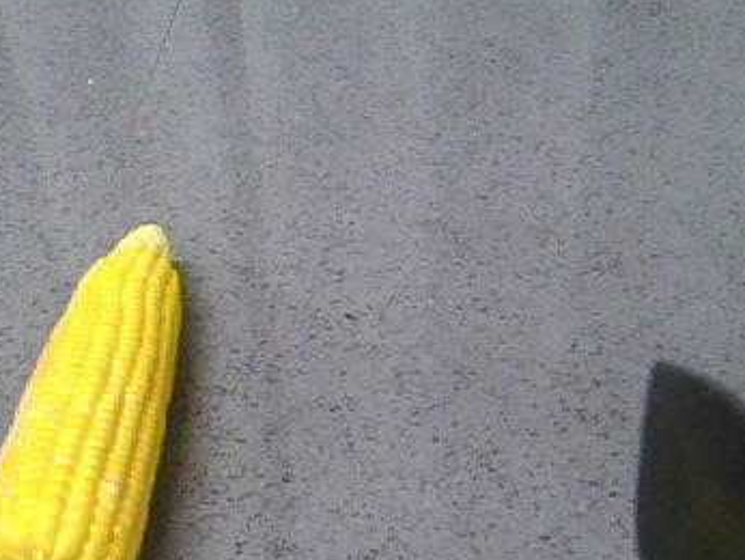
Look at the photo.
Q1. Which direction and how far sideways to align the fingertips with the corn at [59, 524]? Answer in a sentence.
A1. The arm's lateral step to align the jaws with the corn at [59, 524] is 7.0 cm to the left.

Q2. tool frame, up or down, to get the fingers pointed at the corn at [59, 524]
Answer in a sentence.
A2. To aim directly at the corn at [59, 524], the end effector must shift, in its own frame, down.

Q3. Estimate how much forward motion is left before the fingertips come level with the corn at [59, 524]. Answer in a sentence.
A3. The forward distance from the fingertips along the gripper's axis to the corn at [59, 524] is 15.5 cm.

